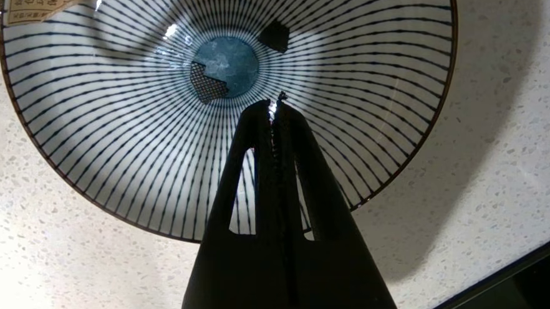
Query: Need depth of the spot at pixel column 497, row 299 from the camera.
Result: The depth of the spot at pixel column 497, row 299 is 29.4 cm.
Query: Give a pixel on the blue-and-white striped bowl, and its distance along the optical axis in centimetres.
Result: column 93, row 117, 18.2 cm
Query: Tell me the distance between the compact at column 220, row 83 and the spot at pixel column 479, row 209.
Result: I can't tell, because I don't see any compact.
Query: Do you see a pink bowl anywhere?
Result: no
